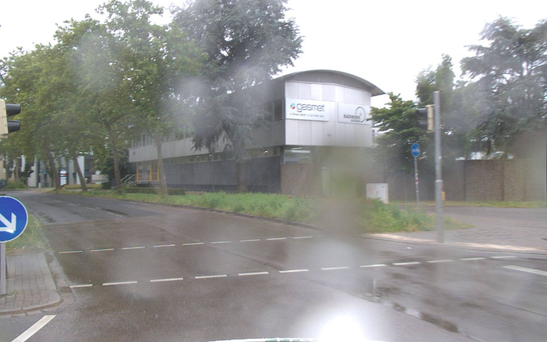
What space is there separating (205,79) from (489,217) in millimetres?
21380

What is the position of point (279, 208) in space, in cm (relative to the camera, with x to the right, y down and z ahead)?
(6, 135, 1615)

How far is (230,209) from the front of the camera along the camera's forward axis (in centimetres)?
1928

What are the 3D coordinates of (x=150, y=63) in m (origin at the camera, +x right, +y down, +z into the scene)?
(-7.23, -5.67, 26.16)

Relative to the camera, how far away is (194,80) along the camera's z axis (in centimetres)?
2718

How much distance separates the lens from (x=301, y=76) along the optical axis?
118 ft

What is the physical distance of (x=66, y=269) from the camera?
252 inches

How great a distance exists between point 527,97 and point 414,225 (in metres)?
41.6

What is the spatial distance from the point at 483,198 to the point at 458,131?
15.2ft

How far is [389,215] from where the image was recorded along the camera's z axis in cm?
1353

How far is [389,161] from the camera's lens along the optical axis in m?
26.7

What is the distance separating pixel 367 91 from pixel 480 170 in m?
15.0

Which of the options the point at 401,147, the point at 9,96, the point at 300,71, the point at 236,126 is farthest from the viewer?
the point at 9,96

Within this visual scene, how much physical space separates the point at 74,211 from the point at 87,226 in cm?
27

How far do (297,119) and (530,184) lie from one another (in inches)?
653

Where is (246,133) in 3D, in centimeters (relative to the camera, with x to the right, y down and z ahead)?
(-226, -234, 3235)

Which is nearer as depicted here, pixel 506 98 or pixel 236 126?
pixel 236 126

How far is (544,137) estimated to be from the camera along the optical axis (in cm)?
4088

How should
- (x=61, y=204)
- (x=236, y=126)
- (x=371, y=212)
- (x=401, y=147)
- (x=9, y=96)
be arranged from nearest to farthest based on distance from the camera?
1. (x=61, y=204)
2. (x=371, y=212)
3. (x=401, y=147)
4. (x=236, y=126)
5. (x=9, y=96)

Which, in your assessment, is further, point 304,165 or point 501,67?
point 501,67

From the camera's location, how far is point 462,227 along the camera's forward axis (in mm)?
13239

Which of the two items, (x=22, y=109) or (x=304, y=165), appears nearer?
(x=304, y=165)

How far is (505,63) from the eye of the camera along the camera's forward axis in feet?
164
